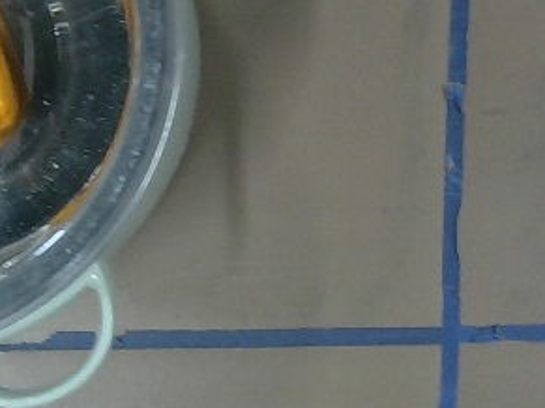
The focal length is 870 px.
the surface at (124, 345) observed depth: 45.2 centimeters
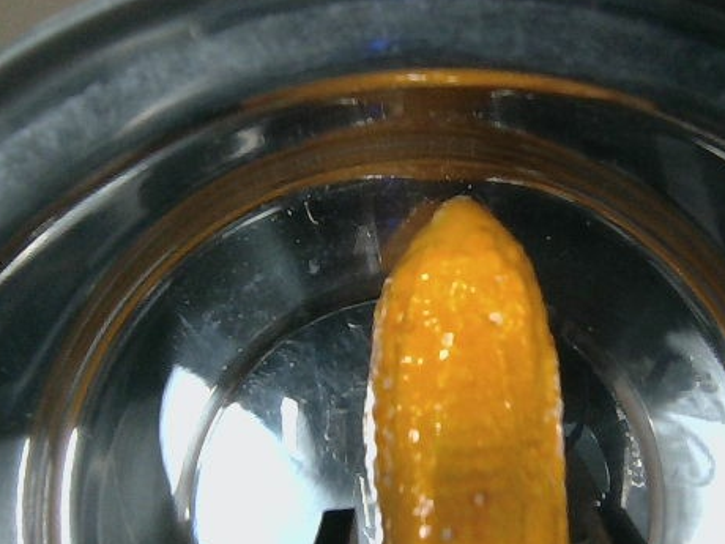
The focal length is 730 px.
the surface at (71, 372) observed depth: 17.0 centimeters
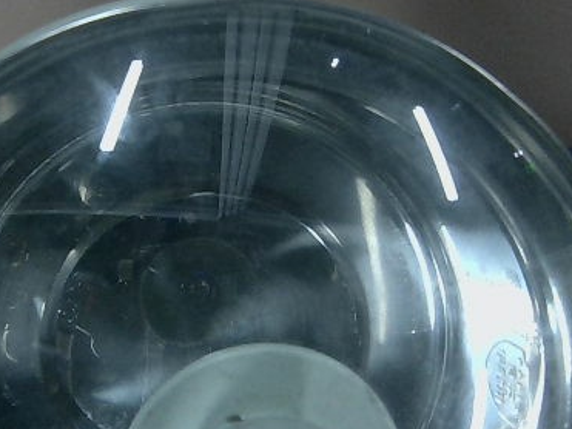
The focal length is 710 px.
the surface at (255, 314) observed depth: 29.3 centimeters
